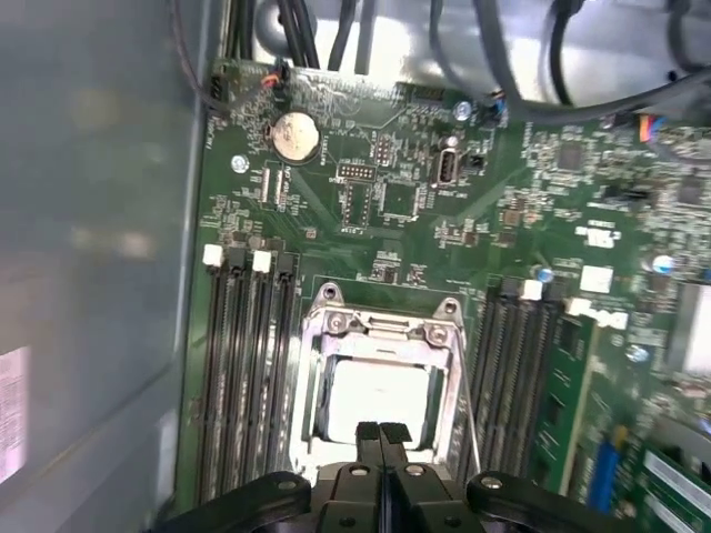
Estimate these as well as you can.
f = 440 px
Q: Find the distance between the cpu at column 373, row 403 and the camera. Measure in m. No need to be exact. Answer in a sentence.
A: Looking through the camera, the cpu at column 373, row 403 is about 0.20 meters away.
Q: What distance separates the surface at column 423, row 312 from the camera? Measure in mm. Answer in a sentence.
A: Seen from the camera, the surface at column 423, row 312 lies at a depth of 207 millimeters.
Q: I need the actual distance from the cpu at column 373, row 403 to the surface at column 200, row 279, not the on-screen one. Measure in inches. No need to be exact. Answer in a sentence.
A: As the crow flies, the cpu at column 373, row 403 to the surface at column 200, row 279 is 4 inches.
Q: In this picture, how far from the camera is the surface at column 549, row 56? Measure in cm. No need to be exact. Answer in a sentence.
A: From the lens, the surface at column 549, row 56 is about 20 centimeters away.
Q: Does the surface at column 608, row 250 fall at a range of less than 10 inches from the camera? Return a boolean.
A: True
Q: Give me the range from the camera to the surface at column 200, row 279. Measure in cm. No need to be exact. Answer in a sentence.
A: From where the picture was taken, the surface at column 200, row 279 is about 20 centimeters away.
